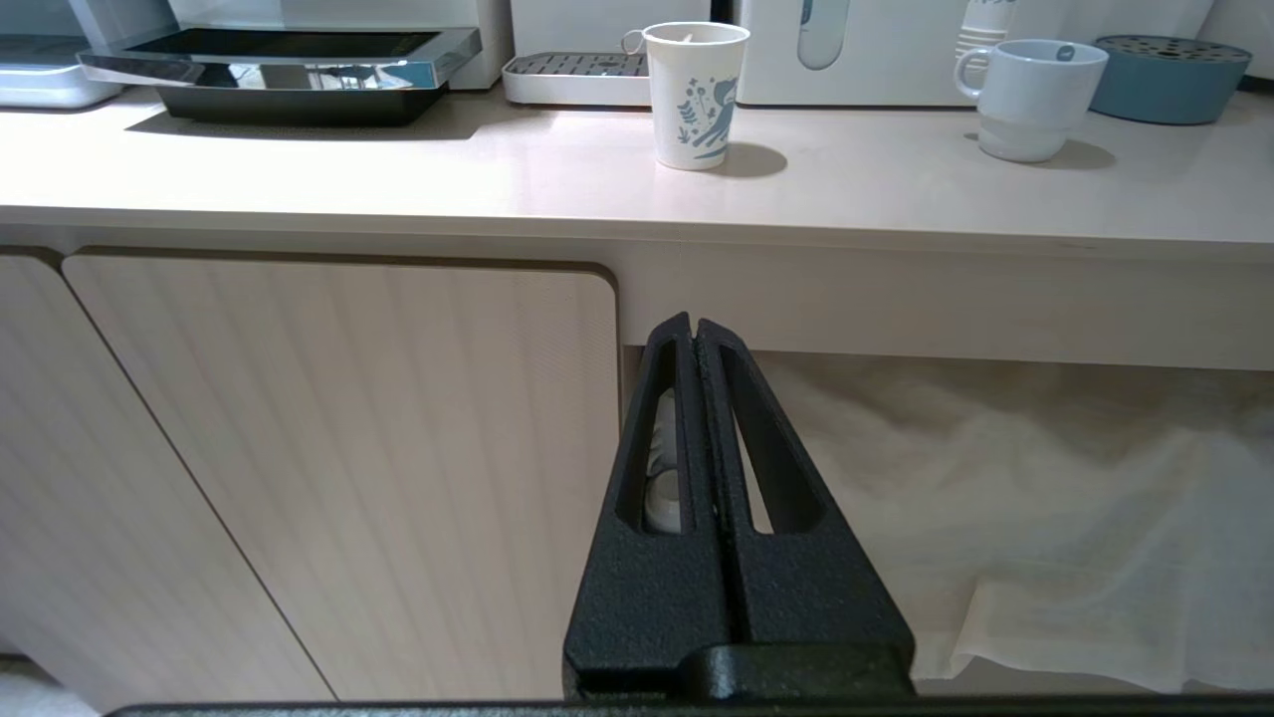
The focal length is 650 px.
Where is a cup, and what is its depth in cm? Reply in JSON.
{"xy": [1041, 81], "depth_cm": 45.7}
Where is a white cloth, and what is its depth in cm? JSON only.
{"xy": [1055, 489], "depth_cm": 68.1}
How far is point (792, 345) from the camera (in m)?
0.481
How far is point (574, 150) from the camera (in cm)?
51.6
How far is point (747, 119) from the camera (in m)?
0.574
